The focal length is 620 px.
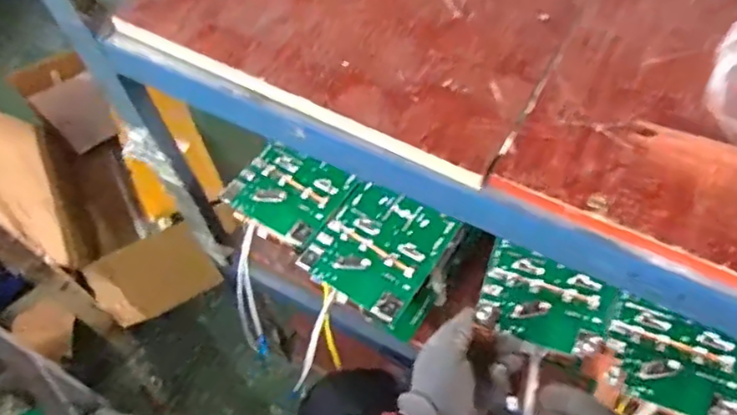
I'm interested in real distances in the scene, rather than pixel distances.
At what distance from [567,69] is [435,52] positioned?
9.7 cm

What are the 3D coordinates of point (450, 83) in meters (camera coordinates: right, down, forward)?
(0.059, -0.089, 0.433)

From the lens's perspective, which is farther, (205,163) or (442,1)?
(205,163)

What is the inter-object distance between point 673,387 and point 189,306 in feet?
3.295

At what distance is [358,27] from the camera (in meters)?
0.472

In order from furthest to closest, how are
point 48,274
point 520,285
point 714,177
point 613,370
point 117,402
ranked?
point 117,402
point 48,274
point 520,285
point 613,370
point 714,177

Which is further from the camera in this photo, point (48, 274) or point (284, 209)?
point (48, 274)

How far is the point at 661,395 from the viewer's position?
0.559 meters

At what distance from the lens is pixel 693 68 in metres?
0.415

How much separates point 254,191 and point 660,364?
1.521ft

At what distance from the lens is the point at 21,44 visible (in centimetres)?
205.5

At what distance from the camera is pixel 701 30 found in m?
0.435

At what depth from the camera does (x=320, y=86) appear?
44.3cm

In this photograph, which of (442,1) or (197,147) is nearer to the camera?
(442,1)

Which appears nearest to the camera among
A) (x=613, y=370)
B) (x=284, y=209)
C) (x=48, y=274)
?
(x=613, y=370)

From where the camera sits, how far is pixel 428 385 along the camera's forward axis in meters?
0.568

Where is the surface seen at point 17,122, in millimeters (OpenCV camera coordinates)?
(-885, -220, 1625)

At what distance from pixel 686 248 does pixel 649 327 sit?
0.894ft

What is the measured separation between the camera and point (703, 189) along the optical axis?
363 mm

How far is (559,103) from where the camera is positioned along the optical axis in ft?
1.363

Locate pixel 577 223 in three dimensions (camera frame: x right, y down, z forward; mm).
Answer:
(129, 10, 375)

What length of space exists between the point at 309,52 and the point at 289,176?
0.946 feet
